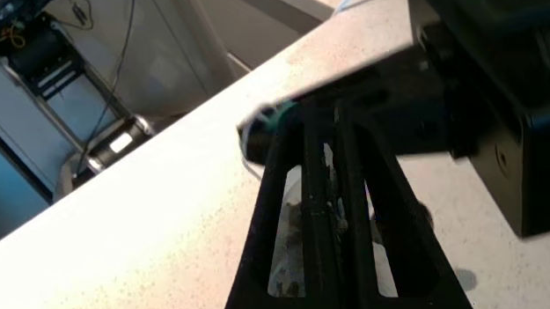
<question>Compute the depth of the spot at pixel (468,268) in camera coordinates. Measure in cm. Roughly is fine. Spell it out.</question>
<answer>Forty-four centimetres.</answer>
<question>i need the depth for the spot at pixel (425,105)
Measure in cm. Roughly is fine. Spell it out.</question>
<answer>Nineteen centimetres.</answer>
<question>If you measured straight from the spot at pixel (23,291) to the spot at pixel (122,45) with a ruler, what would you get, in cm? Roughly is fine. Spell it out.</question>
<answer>One hundred twenty-two centimetres.</answer>
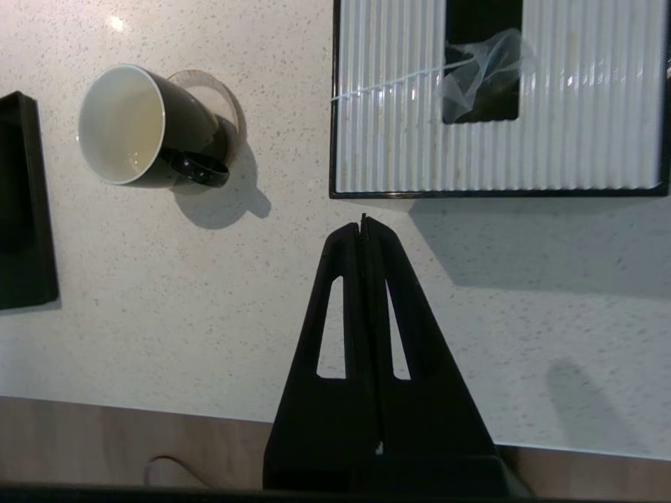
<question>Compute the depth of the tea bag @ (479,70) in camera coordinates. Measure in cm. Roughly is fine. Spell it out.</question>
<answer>Eighteen centimetres.</answer>
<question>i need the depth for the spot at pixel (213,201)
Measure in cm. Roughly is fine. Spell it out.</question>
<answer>Forty-two centimetres.</answer>
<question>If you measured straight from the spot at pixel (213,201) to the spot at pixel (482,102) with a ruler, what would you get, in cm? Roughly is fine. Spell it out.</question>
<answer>Thirty centimetres.</answer>
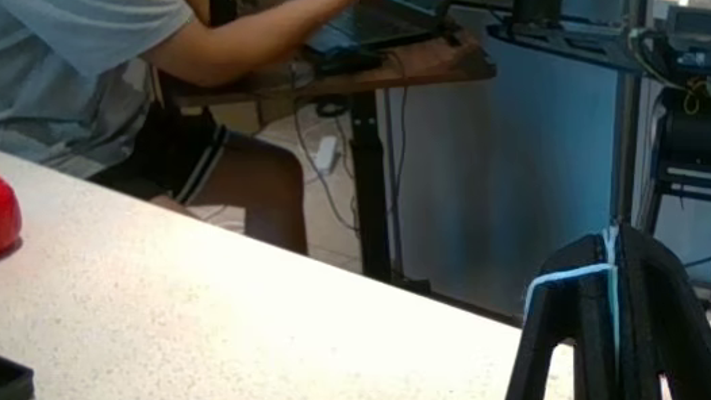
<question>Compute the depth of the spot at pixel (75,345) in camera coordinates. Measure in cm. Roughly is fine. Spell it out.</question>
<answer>Seventy centimetres.</answer>
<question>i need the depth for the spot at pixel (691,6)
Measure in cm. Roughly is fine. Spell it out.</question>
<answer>One hundred thirty-four centimetres.</answer>
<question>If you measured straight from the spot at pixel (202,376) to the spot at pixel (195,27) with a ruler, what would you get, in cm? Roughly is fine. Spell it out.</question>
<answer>Eighty-seven centimetres.</answer>
